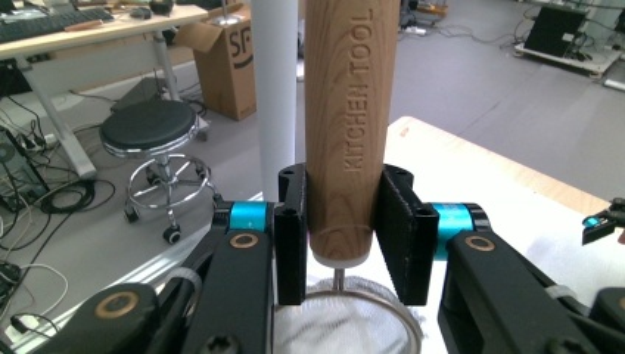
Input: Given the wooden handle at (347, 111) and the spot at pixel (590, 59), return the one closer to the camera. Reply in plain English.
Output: Of the wooden handle at (347, 111) and the spot at pixel (590, 59), the shallower in depth is the wooden handle at (347, 111).
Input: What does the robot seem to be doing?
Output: The gripper is holding a kitchen tool by its handle above a table.
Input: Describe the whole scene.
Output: A black gripper with bright blue parts is in the foreground, over a pale tabletop, with a kitchen tool between its jaws. Behind it is a room with a grey floor, a round black stool on wheels, a desk with a keyboard, and a cardboard box. Loose cables lie on the floor at the left.
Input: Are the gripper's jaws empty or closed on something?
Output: Closed on something
